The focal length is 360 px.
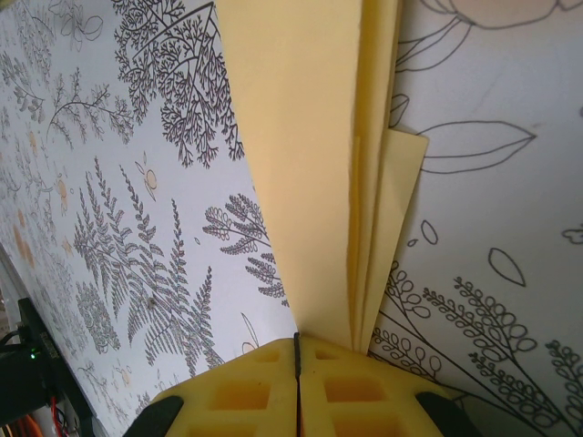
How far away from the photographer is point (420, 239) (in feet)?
0.215

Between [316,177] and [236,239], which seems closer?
[316,177]

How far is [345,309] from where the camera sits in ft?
0.255

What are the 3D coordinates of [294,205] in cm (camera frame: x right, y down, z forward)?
(0.0, -0.3, 8.1)

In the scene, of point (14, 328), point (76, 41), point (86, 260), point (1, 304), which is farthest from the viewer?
point (1, 304)

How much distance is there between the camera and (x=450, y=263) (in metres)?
0.062

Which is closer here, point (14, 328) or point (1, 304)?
point (14, 328)

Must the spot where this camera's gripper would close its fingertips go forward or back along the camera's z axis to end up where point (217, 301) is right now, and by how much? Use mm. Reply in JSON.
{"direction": "forward", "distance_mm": 27}

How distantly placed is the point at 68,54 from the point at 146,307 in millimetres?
125

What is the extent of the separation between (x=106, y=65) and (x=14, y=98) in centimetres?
17.7

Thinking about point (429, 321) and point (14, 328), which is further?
point (14, 328)

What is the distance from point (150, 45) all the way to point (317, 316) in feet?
0.329

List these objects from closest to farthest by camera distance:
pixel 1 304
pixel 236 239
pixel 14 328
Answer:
pixel 236 239 < pixel 14 328 < pixel 1 304

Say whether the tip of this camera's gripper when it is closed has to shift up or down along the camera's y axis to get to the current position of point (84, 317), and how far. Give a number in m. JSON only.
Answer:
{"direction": "down", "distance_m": 0.035}

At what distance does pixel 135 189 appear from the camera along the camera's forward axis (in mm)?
146

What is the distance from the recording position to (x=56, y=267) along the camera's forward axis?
278mm

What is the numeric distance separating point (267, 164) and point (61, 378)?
1.202ft

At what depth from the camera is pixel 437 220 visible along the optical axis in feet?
0.205

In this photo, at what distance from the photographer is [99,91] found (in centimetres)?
15.0

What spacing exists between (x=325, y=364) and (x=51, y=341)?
0.407 meters

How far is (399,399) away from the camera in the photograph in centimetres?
6.1

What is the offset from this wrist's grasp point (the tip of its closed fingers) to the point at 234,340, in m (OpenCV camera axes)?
(-0.021, 0.005, 0.024)

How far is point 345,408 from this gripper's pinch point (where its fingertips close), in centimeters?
3.5

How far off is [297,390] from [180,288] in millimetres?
83

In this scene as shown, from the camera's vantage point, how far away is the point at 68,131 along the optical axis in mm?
189

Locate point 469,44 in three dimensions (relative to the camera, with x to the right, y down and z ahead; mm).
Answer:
(27, -26, 53)

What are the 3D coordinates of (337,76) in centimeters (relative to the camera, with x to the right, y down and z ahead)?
(0.8, -2.7, 6.7)
